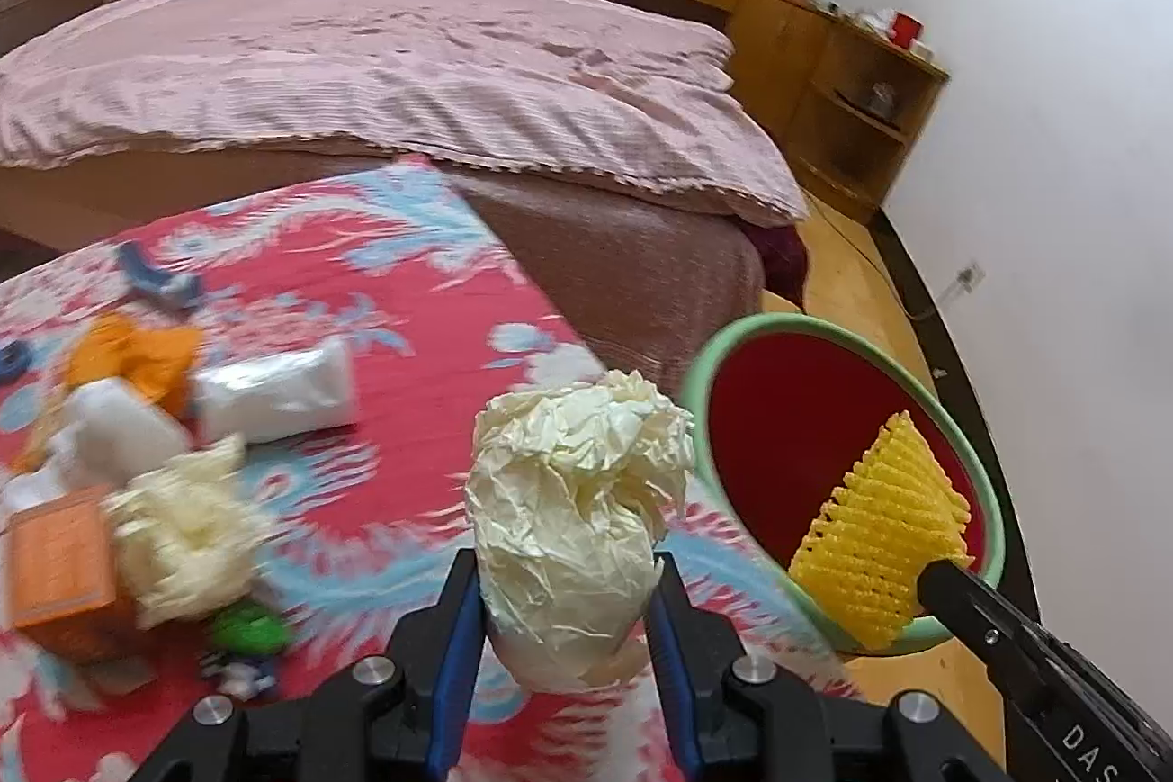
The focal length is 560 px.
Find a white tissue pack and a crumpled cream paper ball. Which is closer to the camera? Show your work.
White tissue pack: at (278, 392), depth ≈ 19.8 cm
Crumpled cream paper ball: at (575, 514), depth ≈ 10.5 cm
Compare the depths: 10.5 < 19.8
Closer to the camera: crumpled cream paper ball
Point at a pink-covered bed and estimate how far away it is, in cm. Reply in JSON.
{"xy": [363, 73], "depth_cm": 64.2}
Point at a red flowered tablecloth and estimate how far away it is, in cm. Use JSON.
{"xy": [417, 388], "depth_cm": 24.6}
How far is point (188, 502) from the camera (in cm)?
13.9
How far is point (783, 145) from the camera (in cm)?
221.7
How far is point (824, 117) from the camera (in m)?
2.027
